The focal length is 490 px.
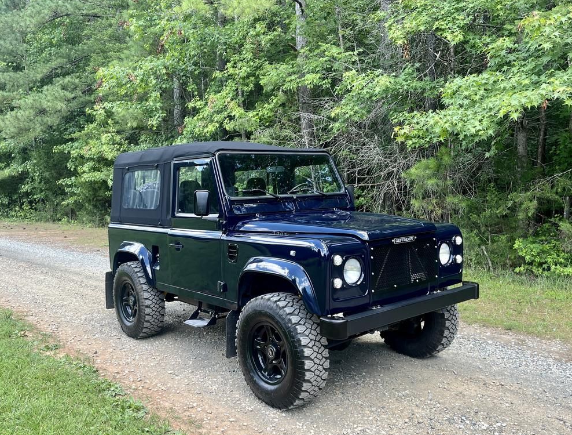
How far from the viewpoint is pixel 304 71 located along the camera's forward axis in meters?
11.2

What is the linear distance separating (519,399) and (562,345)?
1.71 m

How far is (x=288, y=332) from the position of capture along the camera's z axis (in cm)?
363

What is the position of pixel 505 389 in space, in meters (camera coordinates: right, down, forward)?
(1.89, 1.48, 4.17)

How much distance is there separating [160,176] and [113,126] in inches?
524

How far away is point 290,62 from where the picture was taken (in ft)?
39.2

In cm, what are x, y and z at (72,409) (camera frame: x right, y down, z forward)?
(-160, 144, 361)

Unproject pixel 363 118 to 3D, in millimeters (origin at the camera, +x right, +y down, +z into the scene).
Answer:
(1535, -1946, 9629)

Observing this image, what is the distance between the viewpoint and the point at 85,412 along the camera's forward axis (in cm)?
359

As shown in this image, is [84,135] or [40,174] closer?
[84,135]

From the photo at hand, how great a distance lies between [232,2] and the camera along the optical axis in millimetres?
10742

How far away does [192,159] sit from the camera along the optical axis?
15.8 ft

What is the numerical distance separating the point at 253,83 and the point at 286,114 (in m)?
1.45

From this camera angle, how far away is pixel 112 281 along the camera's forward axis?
20.0ft

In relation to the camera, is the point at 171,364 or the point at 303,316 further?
the point at 171,364

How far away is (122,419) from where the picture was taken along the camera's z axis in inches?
139

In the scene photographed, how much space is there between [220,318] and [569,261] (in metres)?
6.09

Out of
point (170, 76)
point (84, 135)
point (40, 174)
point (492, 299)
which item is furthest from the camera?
point (40, 174)

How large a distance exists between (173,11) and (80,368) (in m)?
9.98

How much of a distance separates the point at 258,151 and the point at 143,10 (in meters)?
14.9

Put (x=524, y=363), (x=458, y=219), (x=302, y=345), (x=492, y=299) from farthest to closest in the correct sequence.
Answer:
(x=458, y=219)
(x=492, y=299)
(x=524, y=363)
(x=302, y=345)

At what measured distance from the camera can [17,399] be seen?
3.72 m

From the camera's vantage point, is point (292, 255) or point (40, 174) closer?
point (292, 255)
